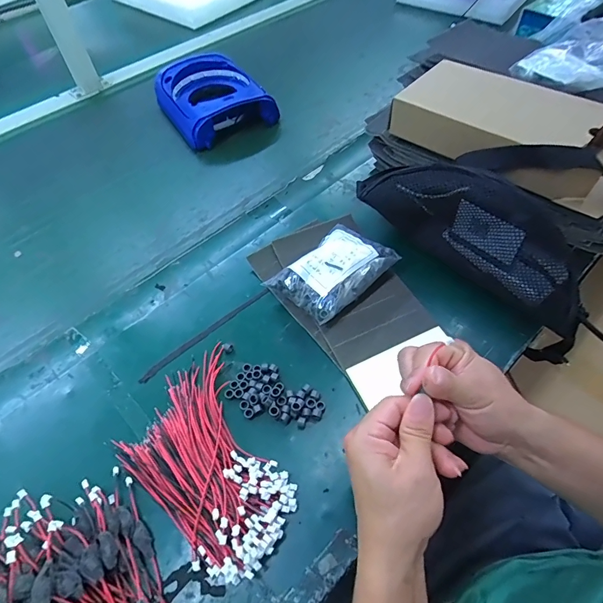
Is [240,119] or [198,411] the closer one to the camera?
[198,411]

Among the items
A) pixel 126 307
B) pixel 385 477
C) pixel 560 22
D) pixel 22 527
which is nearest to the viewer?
pixel 385 477

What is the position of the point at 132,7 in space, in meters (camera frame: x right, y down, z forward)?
(-0.425, -0.740, 0.983)

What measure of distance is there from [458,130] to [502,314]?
0.23m

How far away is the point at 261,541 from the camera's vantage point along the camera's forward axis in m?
0.32

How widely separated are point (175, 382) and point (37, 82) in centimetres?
120.4

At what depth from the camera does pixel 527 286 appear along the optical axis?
0.43 meters

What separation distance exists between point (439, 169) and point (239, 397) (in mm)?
333

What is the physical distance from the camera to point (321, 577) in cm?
32.3

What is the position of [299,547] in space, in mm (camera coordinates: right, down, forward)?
(-2, 211, 337)

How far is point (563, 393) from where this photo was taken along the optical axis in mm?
613

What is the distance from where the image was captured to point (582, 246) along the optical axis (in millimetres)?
456

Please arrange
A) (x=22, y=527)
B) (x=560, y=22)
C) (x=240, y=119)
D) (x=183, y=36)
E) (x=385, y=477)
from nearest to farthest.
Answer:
(x=385, y=477) < (x=22, y=527) < (x=560, y=22) < (x=240, y=119) < (x=183, y=36)

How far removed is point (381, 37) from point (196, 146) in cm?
67.9

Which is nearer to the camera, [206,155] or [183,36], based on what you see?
[206,155]

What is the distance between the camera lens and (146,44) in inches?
43.21

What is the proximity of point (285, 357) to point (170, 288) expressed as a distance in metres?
0.19

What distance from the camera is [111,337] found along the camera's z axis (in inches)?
18.63

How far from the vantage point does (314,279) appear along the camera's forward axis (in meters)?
0.45

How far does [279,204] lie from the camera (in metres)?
0.60

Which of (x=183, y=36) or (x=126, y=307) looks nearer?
(x=126, y=307)

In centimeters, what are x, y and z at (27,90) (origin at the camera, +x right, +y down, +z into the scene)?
(-80.9, -62.5, 115.5)

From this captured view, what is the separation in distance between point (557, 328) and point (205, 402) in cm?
37.9
